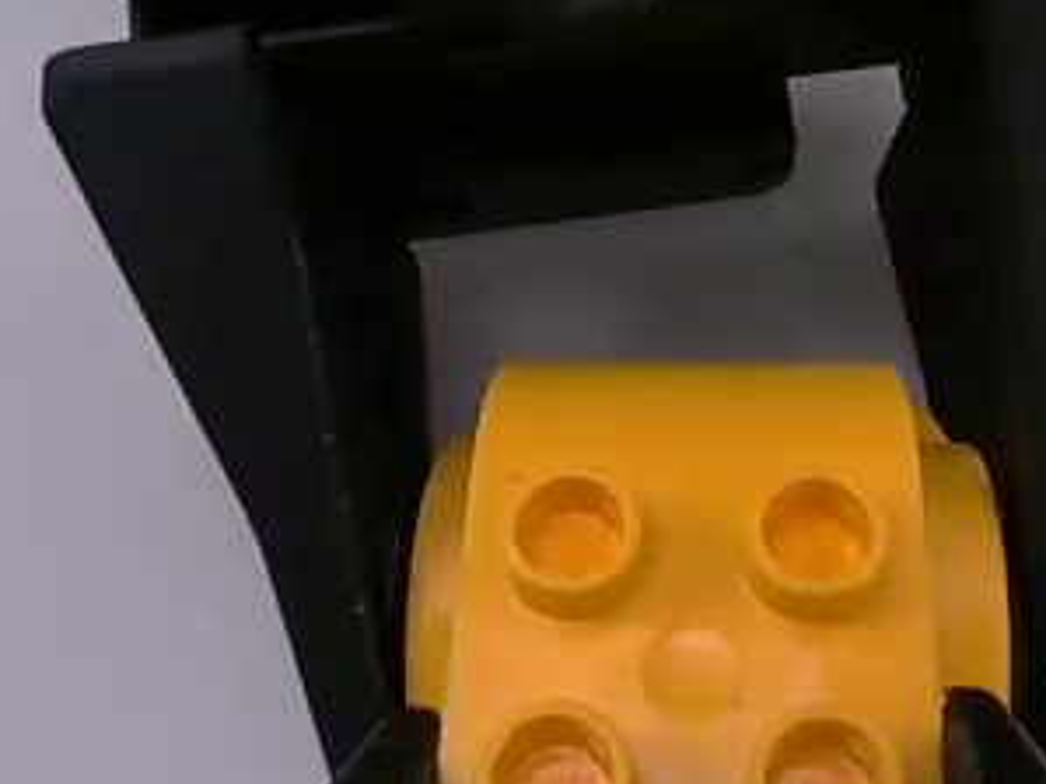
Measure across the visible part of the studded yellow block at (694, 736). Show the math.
True size ≈ 3.2 cm
Edge pixels: (446, 736), (939, 736)
Size in pixels = 939 - 446 = 493 px
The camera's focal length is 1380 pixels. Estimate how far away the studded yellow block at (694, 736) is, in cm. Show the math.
Depth = focal length * true size / size in pixels = 1380 * 3.2 / 493 = 9.0 cm
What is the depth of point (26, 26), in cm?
21.9
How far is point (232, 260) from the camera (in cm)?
11.6
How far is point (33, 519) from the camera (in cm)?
16.5
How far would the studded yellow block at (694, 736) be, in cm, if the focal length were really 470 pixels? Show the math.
Depth = focal length * true size / size in pixels = 470 * 3.2 / 493 = 3.1 cm
